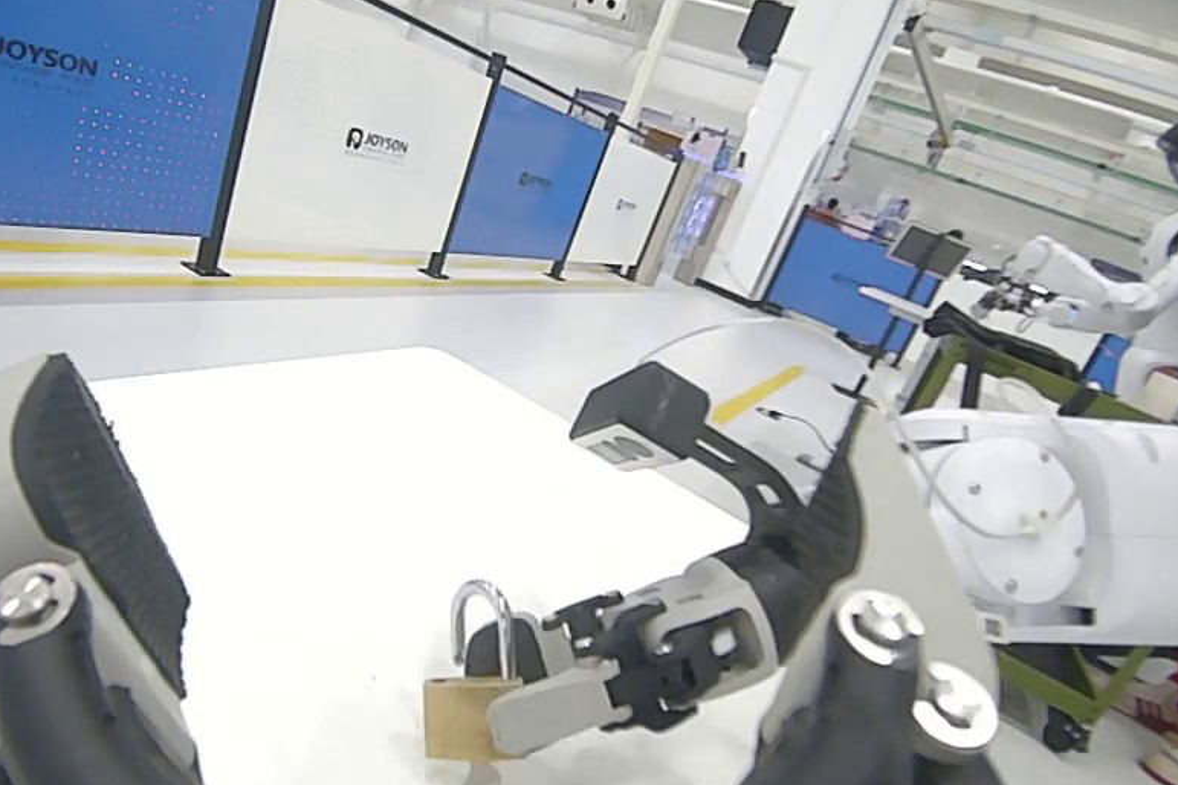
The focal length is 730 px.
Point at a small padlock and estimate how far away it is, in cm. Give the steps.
Pixel: (456, 701)
Edge pixels: (423, 686), (499, 697)
Apparent span = sqrt((499 - 423)^2 + (697 - 686)^2) = 77 px
True span: about 3.3 cm
Depth = focal length * true span / apparent span = 730 * 3.3 / 77 = 31.3 cm
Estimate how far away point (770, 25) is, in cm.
590.3
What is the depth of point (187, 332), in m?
2.126
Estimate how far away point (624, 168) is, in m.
4.922
